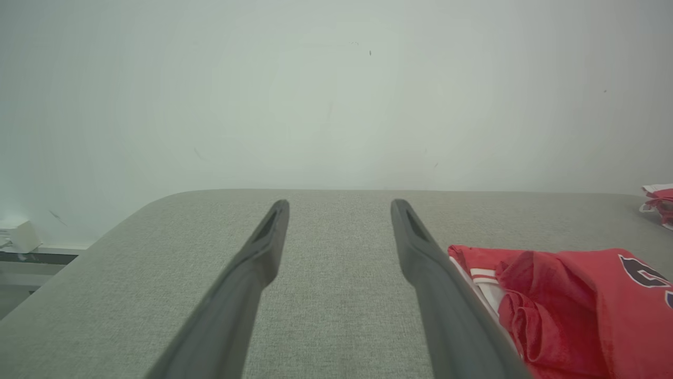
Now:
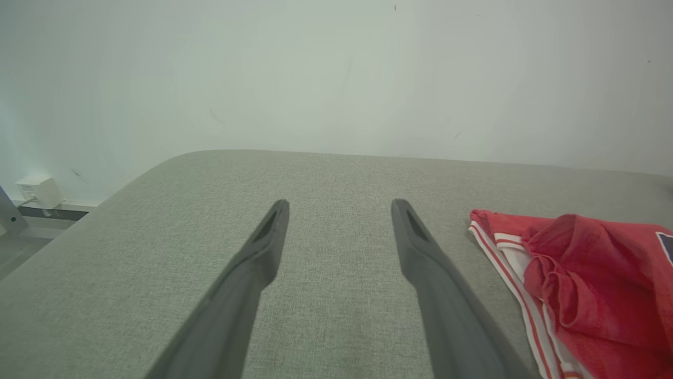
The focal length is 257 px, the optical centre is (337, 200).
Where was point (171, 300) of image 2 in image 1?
[156, 357]
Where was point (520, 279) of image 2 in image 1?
[496, 313]
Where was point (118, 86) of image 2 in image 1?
[101, 129]
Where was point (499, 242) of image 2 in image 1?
[475, 277]
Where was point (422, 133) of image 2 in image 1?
[401, 166]
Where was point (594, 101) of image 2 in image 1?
[557, 130]
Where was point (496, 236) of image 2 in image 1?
[472, 271]
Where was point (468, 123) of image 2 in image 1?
[443, 155]
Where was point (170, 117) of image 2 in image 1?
[154, 158]
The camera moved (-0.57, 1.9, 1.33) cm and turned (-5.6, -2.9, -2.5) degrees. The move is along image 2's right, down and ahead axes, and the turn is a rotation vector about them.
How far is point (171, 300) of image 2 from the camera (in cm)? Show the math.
Match in image 1: (156, 357)
Lens distortion: too large to triangulate
Depth by eye ≈ 20.4 cm
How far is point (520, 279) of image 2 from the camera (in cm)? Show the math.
Match in image 1: (496, 313)
Lens distortion: small
Without the rotation = (496, 313) rotated by (5.6, 2.9, 2.5) degrees = (503, 294)
Disparity in x = 503 - 520 = -17 px
Pixels from centre = 503 - 337 = 166 px
Depth = (focal length · move right - pixels from centre · move ahead) / disparity = (257 · (-0.57) - 166 · 1.33) / (-17) = (-146.49 - 220.78) / (-17) = -367.27 / (-17) = 21.6 cm
